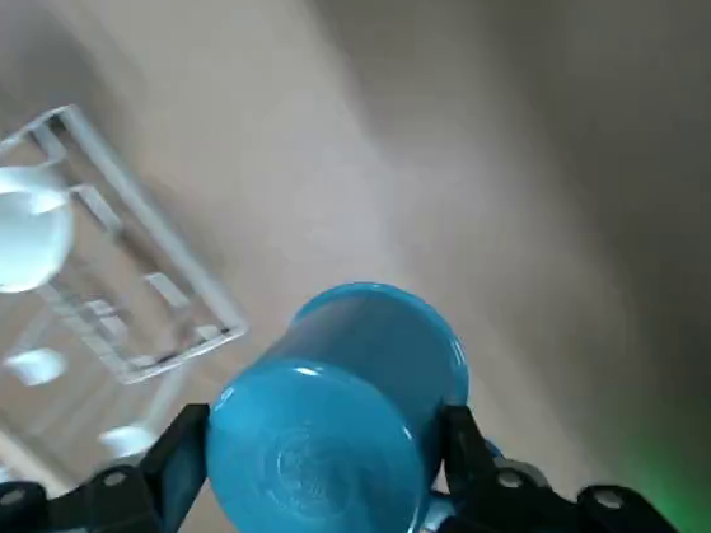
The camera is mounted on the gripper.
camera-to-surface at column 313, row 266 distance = 0.42 m
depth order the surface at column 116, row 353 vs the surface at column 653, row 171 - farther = the surface at column 116, row 353
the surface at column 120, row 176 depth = 0.39 m
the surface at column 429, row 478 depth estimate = 0.13 m
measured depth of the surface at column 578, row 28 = 0.31 m
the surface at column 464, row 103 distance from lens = 0.34 m
